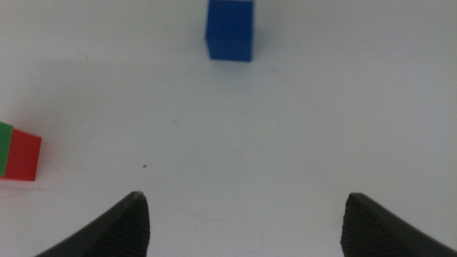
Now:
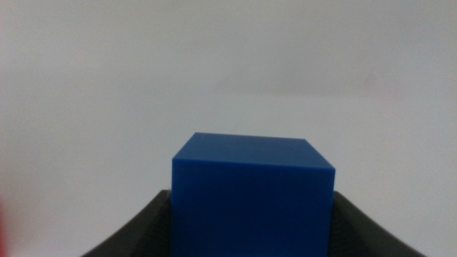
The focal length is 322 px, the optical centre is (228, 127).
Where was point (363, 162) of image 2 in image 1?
[273, 131]
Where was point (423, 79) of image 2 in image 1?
[311, 80]
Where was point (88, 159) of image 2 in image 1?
[90, 123]
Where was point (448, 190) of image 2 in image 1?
[330, 150]
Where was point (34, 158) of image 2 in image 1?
[55, 119]
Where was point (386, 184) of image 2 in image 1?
[288, 146]
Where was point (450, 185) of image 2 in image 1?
[331, 147]
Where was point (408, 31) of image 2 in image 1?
[301, 52]
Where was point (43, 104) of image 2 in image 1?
[67, 86]
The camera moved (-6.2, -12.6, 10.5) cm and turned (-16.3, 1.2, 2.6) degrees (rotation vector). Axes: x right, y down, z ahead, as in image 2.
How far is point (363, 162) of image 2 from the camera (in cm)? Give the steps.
Same point in image 1: (273, 131)
Lens distortion: small
Without the rotation = (273, 131) rotated by (16.3, -1.2, -2.6) degrees = (266, 35)
Shift in y = 35 - 162 = -127 px
Pixels from centre = 35 - 127 = -92 px
Depth = (focal length * move down - pixels from centre * move ahead) / shift = (322 * (-12.6) - (-92) * 10.5) / (-127) = (-4057.2 - (-966)) / (-127) = -3091.2 / (-127) = 24.3 cm
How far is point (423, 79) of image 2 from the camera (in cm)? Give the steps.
Same point in image 1: (311, 80)
Lens distortion: small
Without the rotation = (311, 80) rotated by (16.3, -1.2, -2.6) degrees = (306, -24)
Shift in x = 306 - 423 = -117 px
Pixels from centre = 306 - 228 = 78 px
Depth = (focal length * move right - pixels from centre * move ahead) / shift = (322 * (-6.2) - 78 * 10.5) / (-117) = (-1996.4 - 819) / (-117) = -2815.4 / (-117) = 24.1 cm
